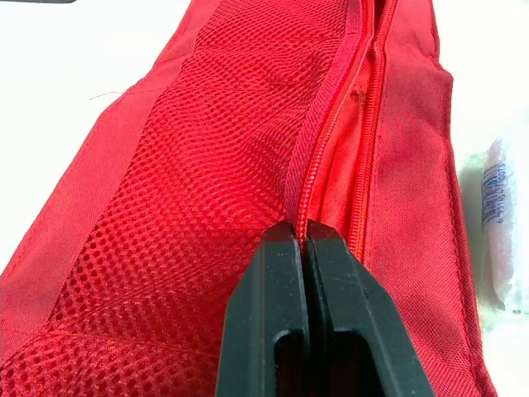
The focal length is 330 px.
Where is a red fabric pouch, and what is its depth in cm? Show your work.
Location: (296, 111)
Opposite edges: (50, 198), (459, 198)
Apparent span = 459 - 50 = 409 px
True span ~ 16.9 cm
Distance = focal length * true span / apparent span = 330 * 16.9 / 409 = 13.6 cm
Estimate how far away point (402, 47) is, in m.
0.159
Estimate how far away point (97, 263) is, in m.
0.112
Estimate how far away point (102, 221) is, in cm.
12.1
